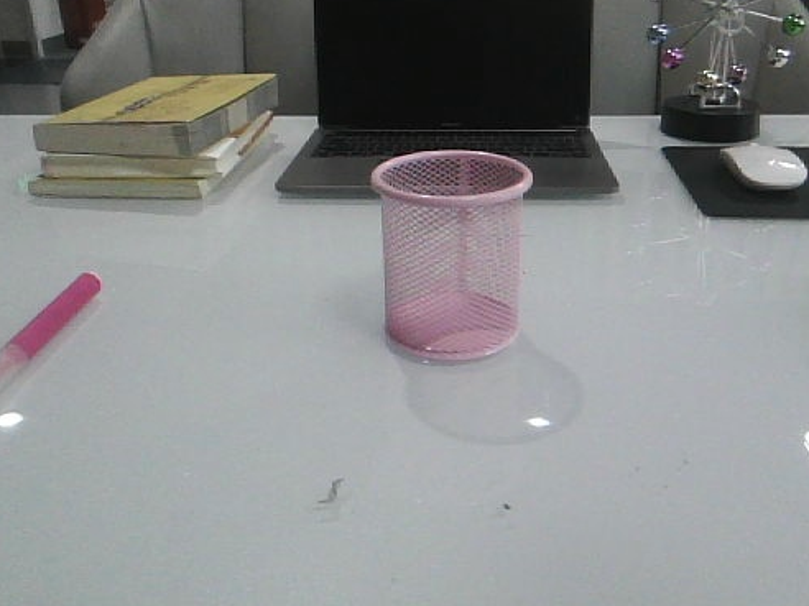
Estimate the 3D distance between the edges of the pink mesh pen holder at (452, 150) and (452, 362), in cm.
13.0
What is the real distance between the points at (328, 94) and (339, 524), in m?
0.635
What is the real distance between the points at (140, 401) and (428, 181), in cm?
20.5
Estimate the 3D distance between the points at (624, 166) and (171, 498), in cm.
57.1
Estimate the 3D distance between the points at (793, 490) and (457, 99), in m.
0.624
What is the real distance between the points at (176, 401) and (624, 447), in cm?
23.2
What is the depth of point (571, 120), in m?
0.884
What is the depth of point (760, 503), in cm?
35.0
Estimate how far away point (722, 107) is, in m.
0.877
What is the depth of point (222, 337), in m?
0.488
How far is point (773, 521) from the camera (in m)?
0.340
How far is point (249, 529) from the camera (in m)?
0.338
